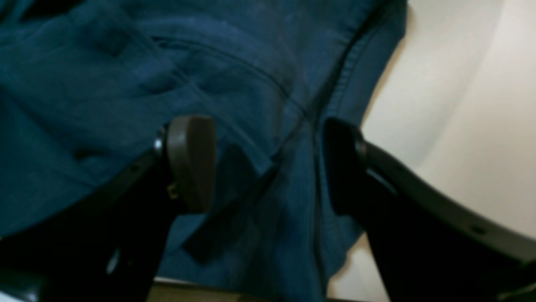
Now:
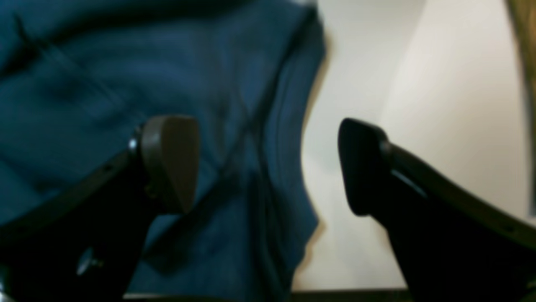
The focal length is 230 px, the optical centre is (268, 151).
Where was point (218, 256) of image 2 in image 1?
[254, 249]
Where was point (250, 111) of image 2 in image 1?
[312, 93]
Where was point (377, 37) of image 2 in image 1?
[457, 24]
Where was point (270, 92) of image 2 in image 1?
[335, 73]
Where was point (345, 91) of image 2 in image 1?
[412, 83]
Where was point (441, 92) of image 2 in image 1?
[517, 98]
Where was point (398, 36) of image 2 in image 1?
[480, 25]
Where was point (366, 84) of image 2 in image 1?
[437, 78]
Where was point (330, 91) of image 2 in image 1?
[396, 80]
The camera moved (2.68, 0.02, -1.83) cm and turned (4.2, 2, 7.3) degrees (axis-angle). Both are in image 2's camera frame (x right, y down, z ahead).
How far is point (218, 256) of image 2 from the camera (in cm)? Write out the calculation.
Same point in image 1: (254, 249)
Lens distortion: small
Without the rotation = (254, 249) rotated by (-4.2, -2, -7.3) degrees = (259, 271)
Parallax in x = 259 - 218 = 41 px
Pixels from centre = 259 - 268 = -9 px
Depth = (focal length * move right - pixels from centre * move ahead) / parallax = (230 * 2.68 - (-9) * (-1.83)) / 41 = (616.4 - 16.47) / 41 = 599.93 / 41 = 14.6 cm
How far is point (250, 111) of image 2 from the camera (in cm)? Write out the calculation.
Same point in image 1: (312, 93)
Lens distortion: small
Without the rotation = (312, 93) rotated by (-4.2, -2, -7.3) degrees = (297, 106)
Parallax in x = 297 - 250 = 47 px
Pixels from centre = 297 - 268 = 29 px
Depth = (focal length * move right - pixels from centre * move ahead) / parallax = (230 * 2.68 - 29 * (-1.83)) / 47 = (616.4 - (-53.07)) / 47 = 669.47 / 47 = 14.2 cm
